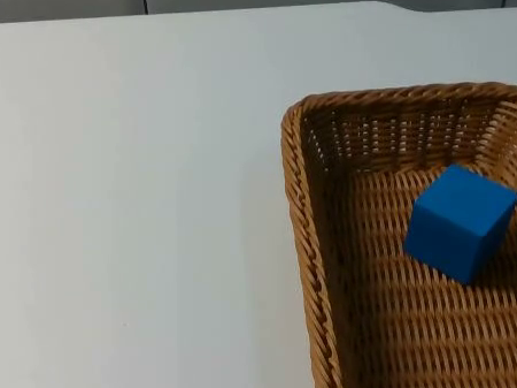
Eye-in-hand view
| the blue cube at pixel column 458, row 222 physical width | 6.6 cm |
| the blue cube at pixel column 458, row 222 depth value | 45.8 cm |
